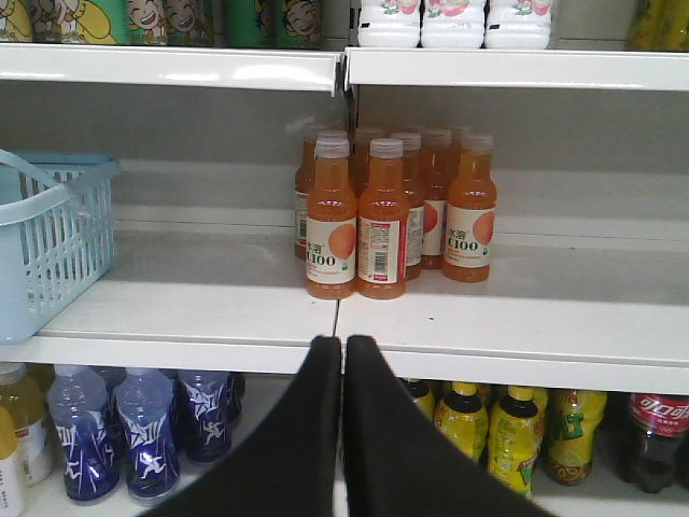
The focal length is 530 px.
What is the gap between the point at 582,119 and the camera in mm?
803

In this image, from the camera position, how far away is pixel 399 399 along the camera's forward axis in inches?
3.49

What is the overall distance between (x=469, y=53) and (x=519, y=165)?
0.425 metres

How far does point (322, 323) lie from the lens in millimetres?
608

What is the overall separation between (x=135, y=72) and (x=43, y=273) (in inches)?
9.66

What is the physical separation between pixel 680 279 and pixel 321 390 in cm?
80.9

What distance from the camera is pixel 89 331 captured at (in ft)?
1.914

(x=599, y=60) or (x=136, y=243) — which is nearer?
(x=599, y=60)

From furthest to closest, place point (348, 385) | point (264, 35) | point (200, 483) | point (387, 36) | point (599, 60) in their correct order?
point (264, 35)
point (387, 36)
point (599, 60)
point (348, 385)
point (200, 483)

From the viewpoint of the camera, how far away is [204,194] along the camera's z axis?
876 mm

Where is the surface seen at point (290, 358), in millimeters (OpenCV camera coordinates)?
(-54, 122, 568)

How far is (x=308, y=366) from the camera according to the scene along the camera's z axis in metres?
0.099

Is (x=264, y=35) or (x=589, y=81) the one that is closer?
(x=589, y=81)

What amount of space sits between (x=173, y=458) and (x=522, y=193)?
648mm

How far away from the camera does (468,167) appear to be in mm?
690

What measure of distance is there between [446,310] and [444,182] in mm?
184

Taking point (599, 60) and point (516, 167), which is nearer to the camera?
point (599, 60)

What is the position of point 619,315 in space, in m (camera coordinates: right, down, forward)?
(0.333, 0.086, 0.641)

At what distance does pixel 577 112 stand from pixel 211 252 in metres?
0.589

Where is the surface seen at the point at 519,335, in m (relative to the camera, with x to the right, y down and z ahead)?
(0.197, 0.102, 0.590)

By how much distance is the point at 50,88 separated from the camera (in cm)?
83.8

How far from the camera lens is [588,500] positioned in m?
0.744

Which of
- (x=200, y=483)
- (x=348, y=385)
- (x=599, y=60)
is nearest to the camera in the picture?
(x=200, y=483)
